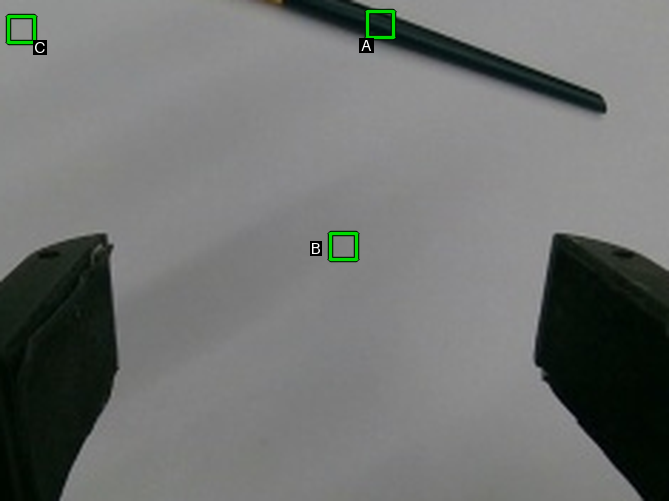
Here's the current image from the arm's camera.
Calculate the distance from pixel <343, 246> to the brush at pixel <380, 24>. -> A string stretched from pixel <343, 246> to the brush at pixel <380, 24> would measure 0.071 m.
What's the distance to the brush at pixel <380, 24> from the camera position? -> The brush at pixel <380, 24> appears at a camera distance of 0.199 m.
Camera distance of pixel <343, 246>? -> The camera's distance to pixel <343, 246> comes out to 0.193 m.
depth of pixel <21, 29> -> The distance from the camera to pixel <21, 29> is 0.184 m.
